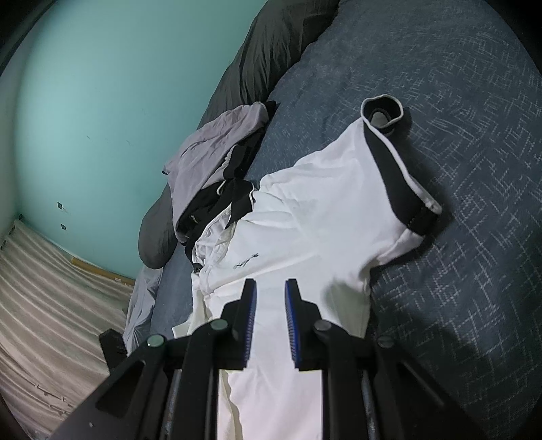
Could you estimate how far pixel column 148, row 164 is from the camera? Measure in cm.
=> 108.5 centimetres
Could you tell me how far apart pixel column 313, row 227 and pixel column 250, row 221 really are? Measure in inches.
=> 5.4 inches
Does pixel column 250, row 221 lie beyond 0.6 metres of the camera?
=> No
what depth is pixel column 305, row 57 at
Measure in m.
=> 0.499 metres
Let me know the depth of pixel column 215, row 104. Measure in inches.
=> 30.3 inches
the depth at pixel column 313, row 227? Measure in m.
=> 0.180 metres
